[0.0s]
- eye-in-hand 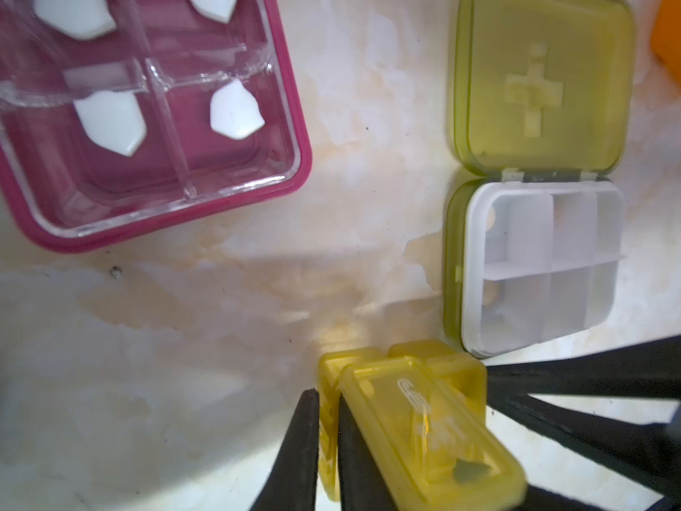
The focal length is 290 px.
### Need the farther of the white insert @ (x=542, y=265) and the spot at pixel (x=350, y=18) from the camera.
The white insert @ (x=542, y=265)

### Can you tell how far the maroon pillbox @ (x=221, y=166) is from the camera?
Around 7.6 centimeters

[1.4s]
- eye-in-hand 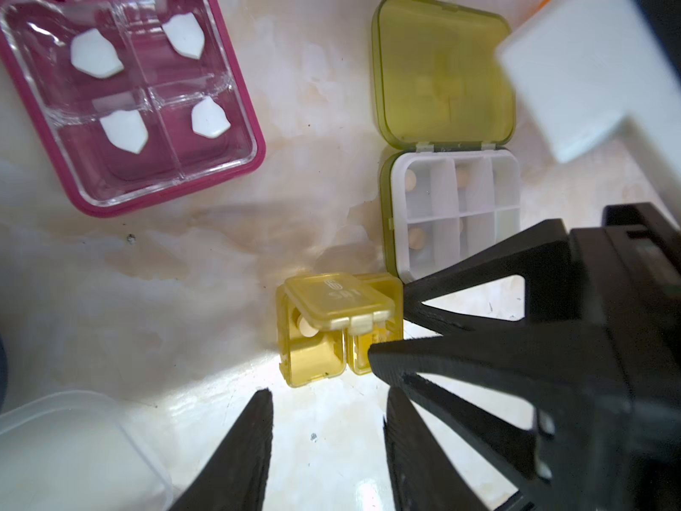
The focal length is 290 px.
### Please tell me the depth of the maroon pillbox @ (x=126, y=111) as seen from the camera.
Around 9.5 centimeters

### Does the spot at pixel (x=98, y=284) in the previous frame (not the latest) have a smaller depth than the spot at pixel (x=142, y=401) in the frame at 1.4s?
Yes

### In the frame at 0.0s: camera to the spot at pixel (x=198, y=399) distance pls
Around 9.0 centimeters

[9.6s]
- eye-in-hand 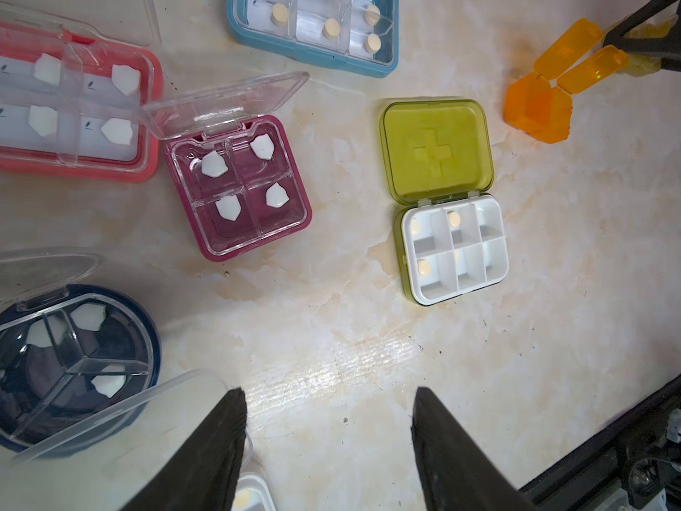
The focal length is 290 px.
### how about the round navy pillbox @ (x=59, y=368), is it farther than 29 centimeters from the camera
No

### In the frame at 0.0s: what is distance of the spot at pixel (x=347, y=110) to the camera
Around 9.6 centimeters

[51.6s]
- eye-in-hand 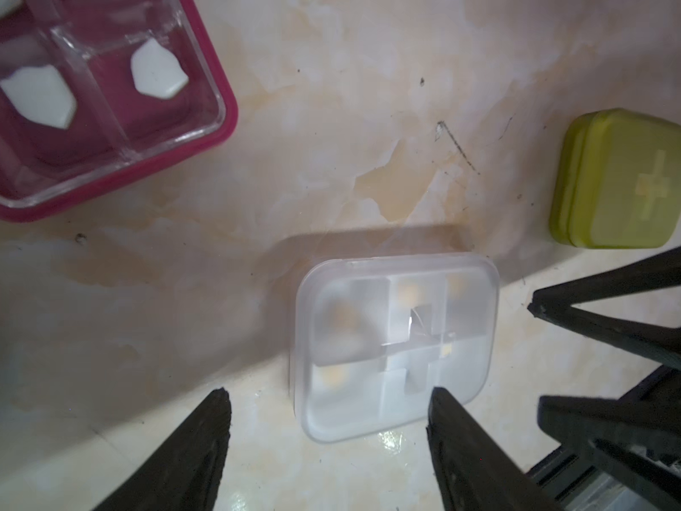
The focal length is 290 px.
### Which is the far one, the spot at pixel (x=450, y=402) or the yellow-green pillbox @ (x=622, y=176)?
The yellow-green pillbox @ (x=622, y=176)

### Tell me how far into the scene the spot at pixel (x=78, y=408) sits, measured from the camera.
Around 9.3 centimeters

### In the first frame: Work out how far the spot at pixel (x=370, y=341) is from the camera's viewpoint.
Around 11.4 centimeters

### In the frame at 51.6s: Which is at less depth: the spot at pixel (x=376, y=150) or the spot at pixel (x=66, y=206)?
The spot at pixel (x=66, y=206)

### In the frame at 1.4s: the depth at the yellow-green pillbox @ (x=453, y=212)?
Around 17.4 centimeters

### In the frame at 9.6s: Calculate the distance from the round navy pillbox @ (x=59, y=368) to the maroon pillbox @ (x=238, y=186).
Around 12.0 centimeters

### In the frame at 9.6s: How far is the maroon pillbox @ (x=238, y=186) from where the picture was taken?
Around 16.5 centimeters

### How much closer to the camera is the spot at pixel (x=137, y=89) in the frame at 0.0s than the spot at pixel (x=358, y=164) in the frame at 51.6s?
5.2 centimeters

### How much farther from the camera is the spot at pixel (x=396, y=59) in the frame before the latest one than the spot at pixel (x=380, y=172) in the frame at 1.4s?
4.6 centimeters

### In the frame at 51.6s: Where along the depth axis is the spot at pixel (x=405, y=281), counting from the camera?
Around 11.7 centimeters

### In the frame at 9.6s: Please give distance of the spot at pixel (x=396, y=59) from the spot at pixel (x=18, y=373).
Around 27.0 centimeters

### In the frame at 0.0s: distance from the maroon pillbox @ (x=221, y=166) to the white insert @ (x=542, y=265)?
Around 13.0 centimeters

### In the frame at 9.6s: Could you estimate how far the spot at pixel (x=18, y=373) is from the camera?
Around 12.2 centimeters

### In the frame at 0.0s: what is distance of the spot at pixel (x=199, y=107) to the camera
Around 7.2 centimeters

